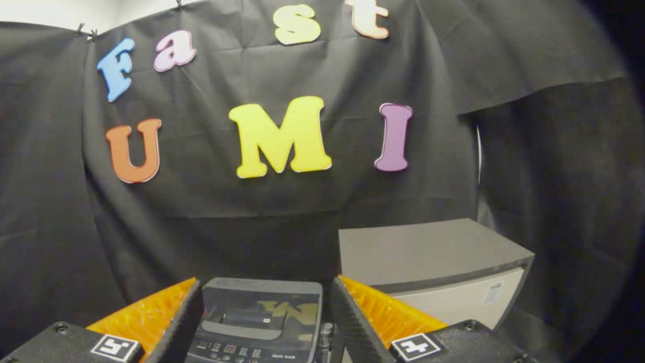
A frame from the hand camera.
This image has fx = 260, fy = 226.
depth of the point at (159, 197)
A) 281 millimeters
B) 705 millimeters
C) 445 millimeters
D) 1117 millimeters
-> B
Range to the point at (111, 300)?
A) 750 millimeters
B) 1546 millimeters
C) 3186 millimeters
-> A
distance camera the point at (379, 94)
A) 1216 millimeters
B) 683 millimeters
C) 2165 millimeters
D) 384 millimeters
-> B
Is the point at (339, 188) less than 1700 millimeters from the camera?
A) No
B) Yes
-> B
